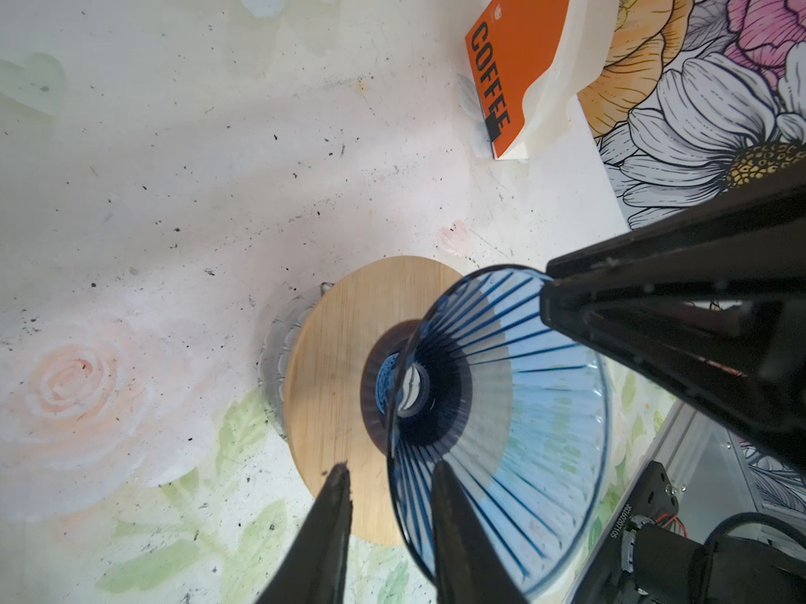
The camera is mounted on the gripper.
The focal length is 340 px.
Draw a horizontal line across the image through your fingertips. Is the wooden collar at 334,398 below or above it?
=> Above
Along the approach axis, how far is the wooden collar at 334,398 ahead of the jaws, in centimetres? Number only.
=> 4.4
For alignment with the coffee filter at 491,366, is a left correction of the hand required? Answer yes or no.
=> No
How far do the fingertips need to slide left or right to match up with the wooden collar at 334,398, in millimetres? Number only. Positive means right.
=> -22
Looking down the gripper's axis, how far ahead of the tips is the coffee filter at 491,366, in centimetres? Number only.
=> 6.2
